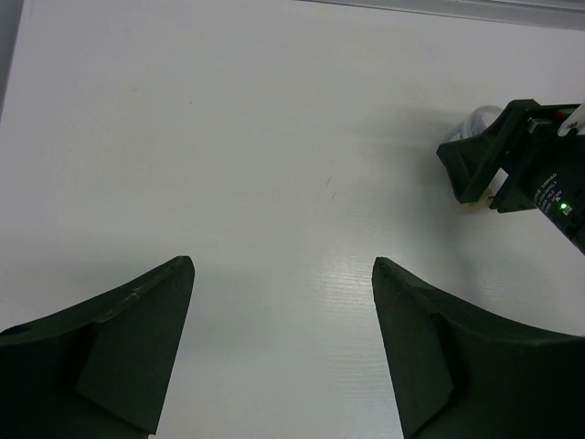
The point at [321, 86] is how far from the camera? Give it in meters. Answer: 0.401 m
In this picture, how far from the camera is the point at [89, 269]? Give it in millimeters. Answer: 354 mm
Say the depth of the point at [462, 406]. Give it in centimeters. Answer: 7.1 cm
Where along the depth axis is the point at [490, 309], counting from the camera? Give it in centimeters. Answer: 37.4 cm
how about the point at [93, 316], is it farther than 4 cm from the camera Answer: yep
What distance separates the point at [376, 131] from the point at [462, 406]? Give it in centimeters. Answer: 35.9 cm
